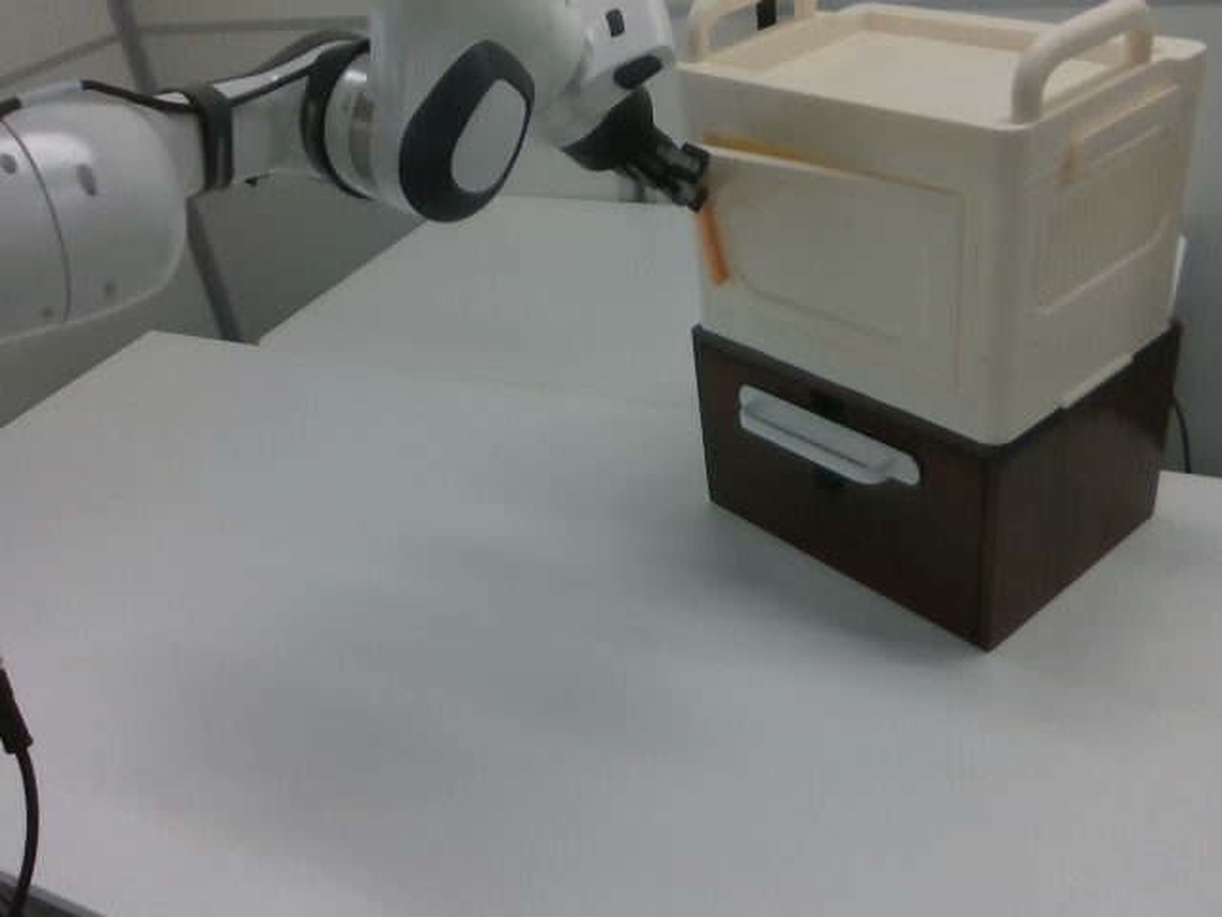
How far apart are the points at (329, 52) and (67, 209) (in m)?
0.272
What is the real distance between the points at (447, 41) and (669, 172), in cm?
26.6
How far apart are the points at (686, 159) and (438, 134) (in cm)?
23.7
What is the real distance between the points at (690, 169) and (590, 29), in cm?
13.6
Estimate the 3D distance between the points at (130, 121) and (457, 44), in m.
0.202
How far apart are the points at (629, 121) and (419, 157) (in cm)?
19.3
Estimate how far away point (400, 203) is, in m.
0.734
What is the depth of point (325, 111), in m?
0.739
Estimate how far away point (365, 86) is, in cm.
72.2
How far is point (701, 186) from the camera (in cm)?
95.2
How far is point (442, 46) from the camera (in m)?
0.691
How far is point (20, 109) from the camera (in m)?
0.560
